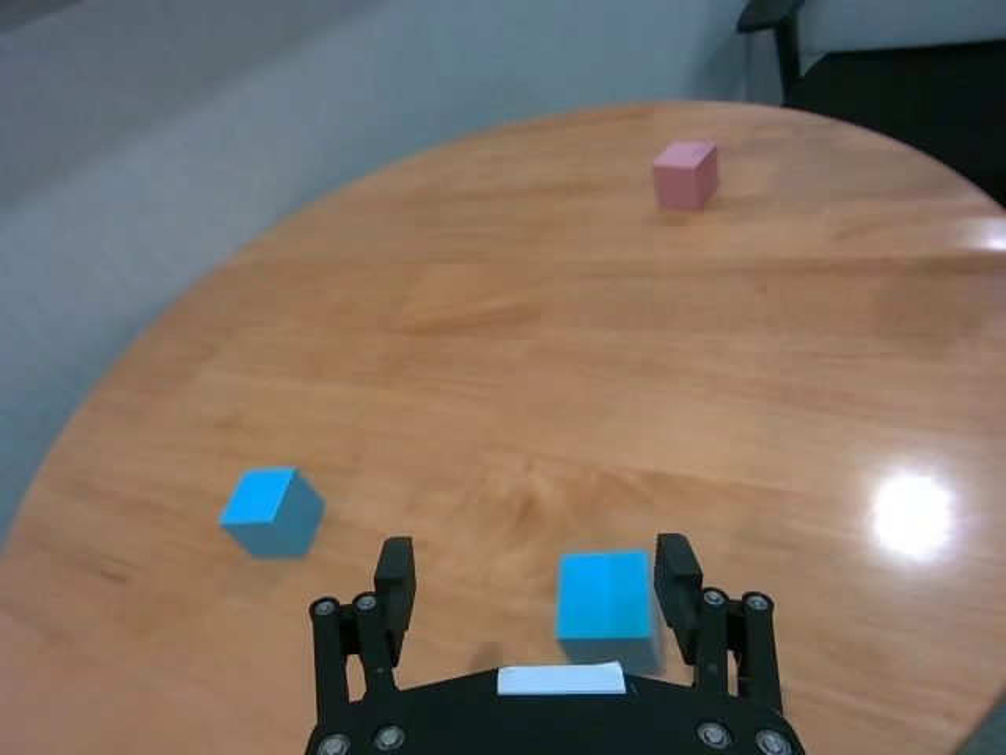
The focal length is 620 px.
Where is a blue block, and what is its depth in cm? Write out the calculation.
Location: (274, 511)
Edges: (252, 555), (297, 472)
Apparent size = sqrt((297 - 252)**2 + (555 - 472)**2) = 94 px
Actual size ~ 4.5 cm
Depth = focal length * actual size / apparent size = 620 * 4.5 / 94 = 29.7 cm
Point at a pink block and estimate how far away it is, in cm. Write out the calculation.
Location: (686, 169)
Edges: (685, 142), (685, 209)
Apparent size = 209 - 142 = 67 px
Actual size ~ 4.2 cm
Depth = focal length * actual size / apparent size = 620 * 4.2 / 67 = 38.9 cm
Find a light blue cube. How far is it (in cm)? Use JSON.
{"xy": [605, 614], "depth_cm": 19.3}
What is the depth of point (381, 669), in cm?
12.7
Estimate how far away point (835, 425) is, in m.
0.25
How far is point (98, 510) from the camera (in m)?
0.36
